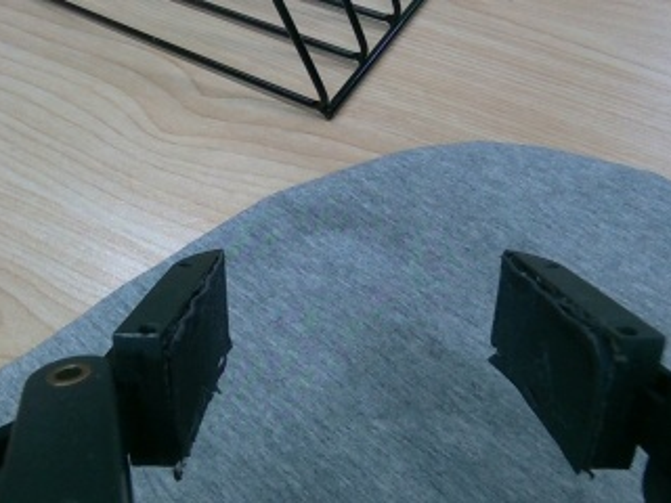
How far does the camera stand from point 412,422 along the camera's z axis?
0.127m

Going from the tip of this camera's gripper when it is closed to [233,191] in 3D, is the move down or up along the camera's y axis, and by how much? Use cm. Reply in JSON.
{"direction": "up", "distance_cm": 2.9}

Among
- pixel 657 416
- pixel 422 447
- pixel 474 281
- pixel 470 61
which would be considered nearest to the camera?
pixel 657 416

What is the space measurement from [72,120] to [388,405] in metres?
0.171

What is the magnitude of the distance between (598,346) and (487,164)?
10.6cm

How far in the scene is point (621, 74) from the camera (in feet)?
0.635

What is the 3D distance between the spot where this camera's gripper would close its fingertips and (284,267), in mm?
43

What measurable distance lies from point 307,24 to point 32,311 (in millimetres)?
168

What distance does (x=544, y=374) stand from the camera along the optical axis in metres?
0.084

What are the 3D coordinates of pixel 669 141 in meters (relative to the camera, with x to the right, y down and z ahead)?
(0.127, -0.042, 0.176)

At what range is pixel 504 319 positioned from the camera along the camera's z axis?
0.098 m

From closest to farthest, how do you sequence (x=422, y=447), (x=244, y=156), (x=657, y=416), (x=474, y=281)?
(x=657, y=416) < (x=422, y=447) < (x=474, y=281) < (x=244, y=156)

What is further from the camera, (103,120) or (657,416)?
(103,120)

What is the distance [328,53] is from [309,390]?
5.83 inches

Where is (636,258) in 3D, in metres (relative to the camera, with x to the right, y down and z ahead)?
(0.096, 0.002, 0.148)

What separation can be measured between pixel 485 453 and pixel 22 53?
0.256 meters

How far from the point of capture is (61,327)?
0.144 m

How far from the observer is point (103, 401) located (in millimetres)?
58

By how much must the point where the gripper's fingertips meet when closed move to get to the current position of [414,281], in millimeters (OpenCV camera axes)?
(20, 3, 34)

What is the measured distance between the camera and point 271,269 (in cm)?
14.9

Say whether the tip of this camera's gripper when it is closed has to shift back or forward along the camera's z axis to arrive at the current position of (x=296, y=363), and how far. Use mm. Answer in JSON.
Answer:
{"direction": "forward", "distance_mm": 22}

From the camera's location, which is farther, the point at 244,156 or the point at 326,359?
the point at 244,156

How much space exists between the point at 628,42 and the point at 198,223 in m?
0.200

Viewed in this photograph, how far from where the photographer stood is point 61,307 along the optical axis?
0.147 metres

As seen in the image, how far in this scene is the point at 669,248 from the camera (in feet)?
0.489

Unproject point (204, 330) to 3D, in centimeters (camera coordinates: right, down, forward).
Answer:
(-2.4, 1.5, 8.4)

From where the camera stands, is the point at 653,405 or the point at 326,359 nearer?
the point at 653,405
